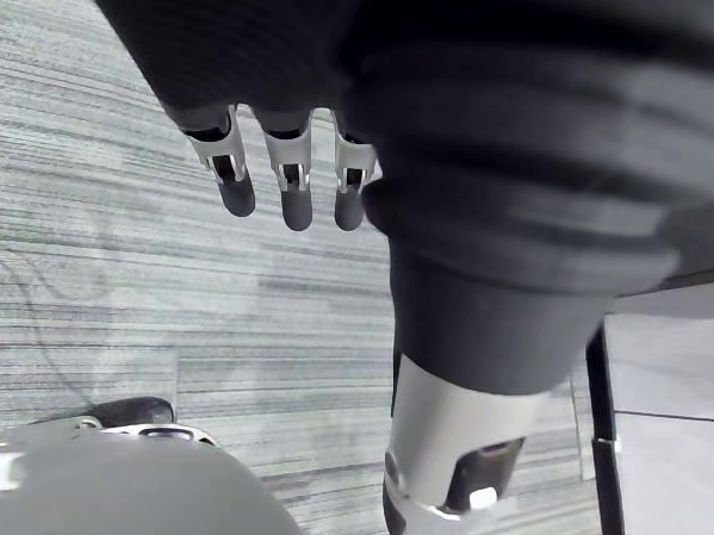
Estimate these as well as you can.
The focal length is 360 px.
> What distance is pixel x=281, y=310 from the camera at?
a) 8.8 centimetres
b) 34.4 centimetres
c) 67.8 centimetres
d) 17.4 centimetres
c
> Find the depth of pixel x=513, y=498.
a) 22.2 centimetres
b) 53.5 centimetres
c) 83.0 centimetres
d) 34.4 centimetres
c
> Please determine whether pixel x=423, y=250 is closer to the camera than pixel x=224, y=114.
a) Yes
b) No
a
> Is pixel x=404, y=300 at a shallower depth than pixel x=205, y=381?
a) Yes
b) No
a
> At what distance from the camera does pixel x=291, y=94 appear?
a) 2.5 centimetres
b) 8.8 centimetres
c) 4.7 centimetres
b
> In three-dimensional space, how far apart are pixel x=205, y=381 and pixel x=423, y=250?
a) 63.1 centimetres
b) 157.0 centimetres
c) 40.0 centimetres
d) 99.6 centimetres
a
